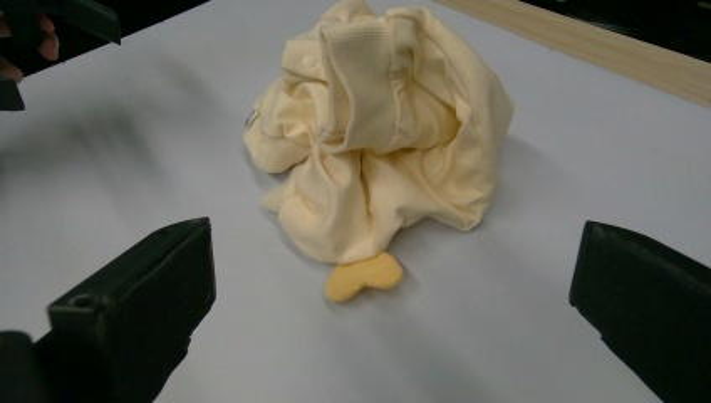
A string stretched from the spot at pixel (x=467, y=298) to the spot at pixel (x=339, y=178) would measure 102 mm.
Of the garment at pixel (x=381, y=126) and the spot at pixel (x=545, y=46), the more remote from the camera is the spot at pixel (x=545, y=46).
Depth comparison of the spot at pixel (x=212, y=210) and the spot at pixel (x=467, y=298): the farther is the spot at pixel (x=212, y=210).
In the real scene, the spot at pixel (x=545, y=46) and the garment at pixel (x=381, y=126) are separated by 276 mm, point to point.
